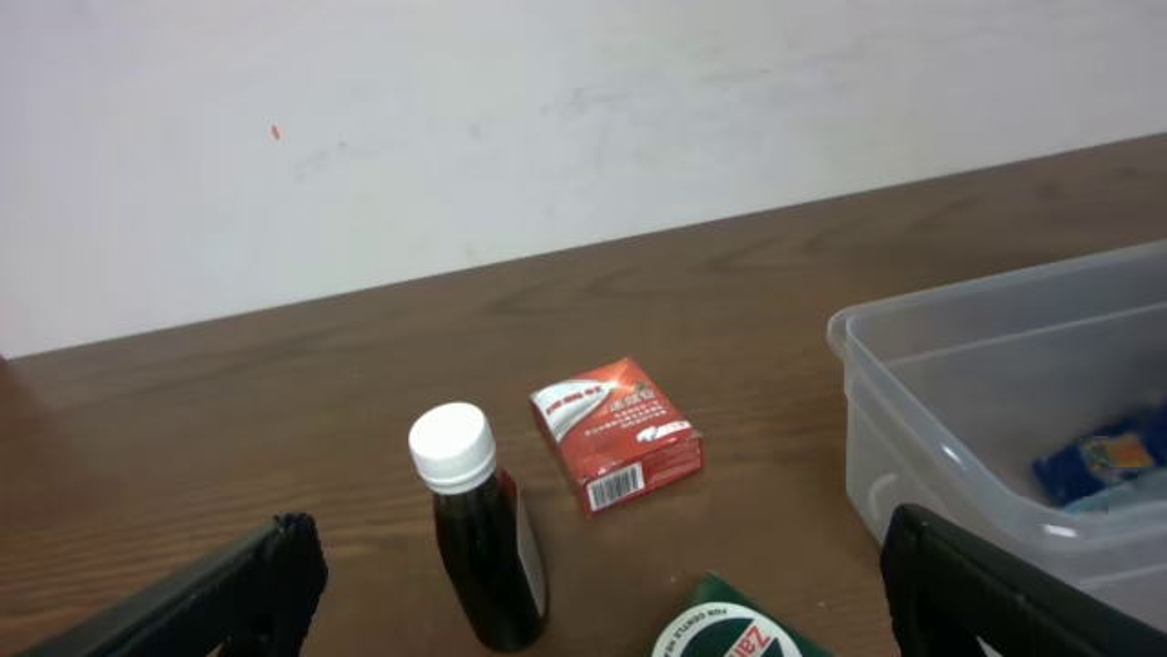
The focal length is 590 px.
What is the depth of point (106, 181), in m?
0.533
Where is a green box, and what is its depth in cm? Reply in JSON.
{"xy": [730, 628], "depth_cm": 22.6}
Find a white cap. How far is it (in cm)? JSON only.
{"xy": [453, 444], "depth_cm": 21.8}
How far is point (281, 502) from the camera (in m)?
0.361
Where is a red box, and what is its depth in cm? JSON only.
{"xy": [617, 435], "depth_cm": 31.8}
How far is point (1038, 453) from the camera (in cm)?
30.3
